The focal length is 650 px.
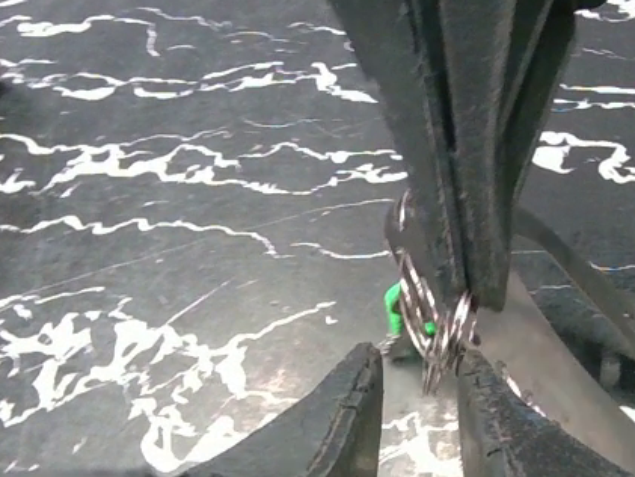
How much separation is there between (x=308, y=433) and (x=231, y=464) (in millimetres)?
13

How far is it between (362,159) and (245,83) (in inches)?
3.69

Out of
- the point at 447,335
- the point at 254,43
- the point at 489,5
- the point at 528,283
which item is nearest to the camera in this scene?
the point at 489,5

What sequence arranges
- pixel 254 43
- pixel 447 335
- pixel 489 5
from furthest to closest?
1. pixel 254 43
2. pixel 447 335
3. pixel 489 5

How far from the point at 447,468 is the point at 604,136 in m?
0.161

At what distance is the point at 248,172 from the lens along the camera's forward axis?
32.7cm

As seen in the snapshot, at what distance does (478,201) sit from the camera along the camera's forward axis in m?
0.130

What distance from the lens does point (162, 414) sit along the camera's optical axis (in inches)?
10.38

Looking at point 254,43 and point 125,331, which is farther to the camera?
point 254,43

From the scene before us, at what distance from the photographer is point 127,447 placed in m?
0.259

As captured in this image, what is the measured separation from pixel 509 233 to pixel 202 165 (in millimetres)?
220

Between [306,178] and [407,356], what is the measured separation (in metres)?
0.108

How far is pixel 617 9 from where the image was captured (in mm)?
318

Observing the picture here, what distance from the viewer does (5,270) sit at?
0.337m

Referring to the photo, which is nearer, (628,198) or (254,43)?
(628,198)

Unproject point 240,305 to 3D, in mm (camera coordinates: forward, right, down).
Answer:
(282, -31, 29)

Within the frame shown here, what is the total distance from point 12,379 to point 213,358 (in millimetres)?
90

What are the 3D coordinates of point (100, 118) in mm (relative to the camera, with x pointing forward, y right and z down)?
(385, -116, -65)

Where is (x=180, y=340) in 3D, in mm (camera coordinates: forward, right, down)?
(281, -55, 43)

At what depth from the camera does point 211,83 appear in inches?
14.79

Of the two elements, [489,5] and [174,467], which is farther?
[174,467]

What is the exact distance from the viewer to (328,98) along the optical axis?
0.341 meters

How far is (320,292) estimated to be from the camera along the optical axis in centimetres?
27.4
